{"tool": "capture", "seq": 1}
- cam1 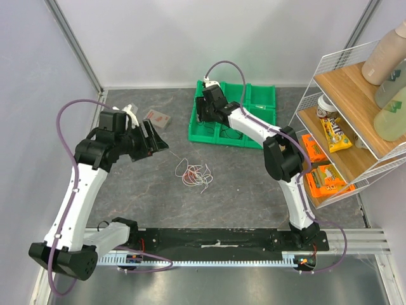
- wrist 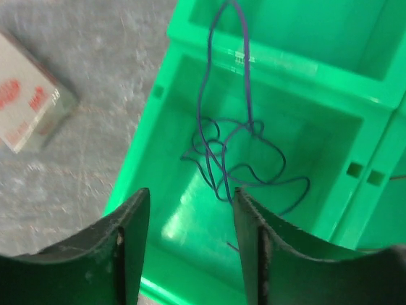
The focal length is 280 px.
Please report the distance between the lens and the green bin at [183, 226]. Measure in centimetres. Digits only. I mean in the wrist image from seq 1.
23.6
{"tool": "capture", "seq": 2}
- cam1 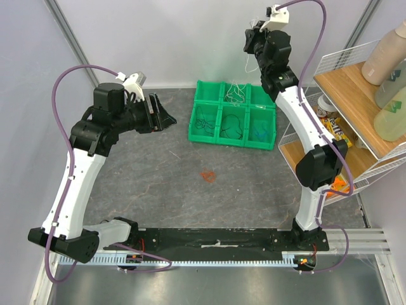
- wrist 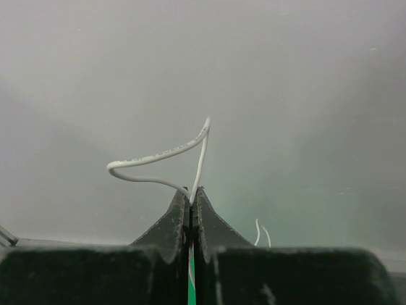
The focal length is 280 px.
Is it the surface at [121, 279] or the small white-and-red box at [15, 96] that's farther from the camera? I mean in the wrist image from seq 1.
small white-and-red box at [15, 96]
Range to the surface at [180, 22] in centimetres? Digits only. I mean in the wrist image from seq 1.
15.3
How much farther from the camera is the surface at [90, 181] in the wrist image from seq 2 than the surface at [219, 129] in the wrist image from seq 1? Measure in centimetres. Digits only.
28.5
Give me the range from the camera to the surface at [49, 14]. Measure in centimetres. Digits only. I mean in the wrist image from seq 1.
27.1
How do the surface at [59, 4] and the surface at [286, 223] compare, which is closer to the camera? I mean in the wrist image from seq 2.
surface at [59, 4]
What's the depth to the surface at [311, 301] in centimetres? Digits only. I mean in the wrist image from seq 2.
3.0
